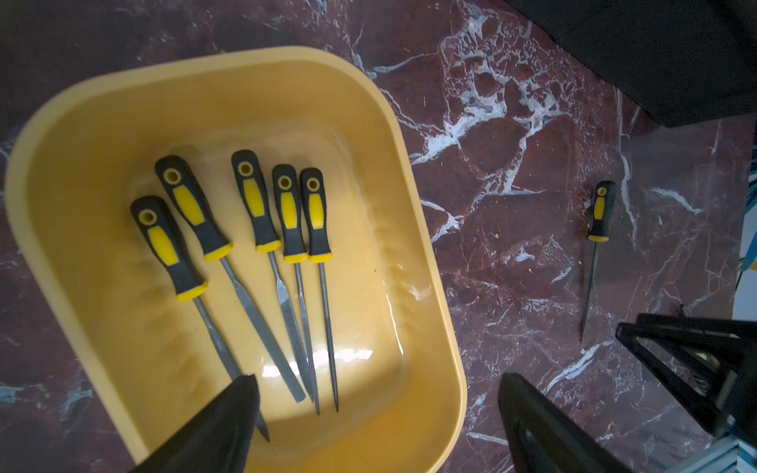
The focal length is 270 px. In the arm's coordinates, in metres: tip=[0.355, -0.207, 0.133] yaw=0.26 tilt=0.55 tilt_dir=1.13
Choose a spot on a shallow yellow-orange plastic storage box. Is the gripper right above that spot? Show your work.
Shallow yellow-orange plastic storage box: at (285, 102)
Spot straight below the gripper: (324, 299)
Gap right in the image ≈ -0.026 m
Gap up in the image ≈ 0.121 m
Image right, in the arm's axes = (cos(yaw), sin(yaw)) = (cos(0.26), sin(0.26)) = (0.966, 0.257)
Image up, in the arm's axes = (-sin(yaw), cos(yaw)) = (-0.257, 0.966)
Move = gap right × image right + gap up × image up = -0.026 × (0.966, 0.257) + 0.121 × (-0.257, 0.966) = (-0.056, 0.110) m
New position = tip + move = (0.355, -0.207) + (-0.056, 0.110) = (0.299, -0.097) m
Distance to move = √((-0.056)² + 0.110²) = 0.123 m
Lined up (within 0.02 m)? 0.123 ≥ 0.02, so no
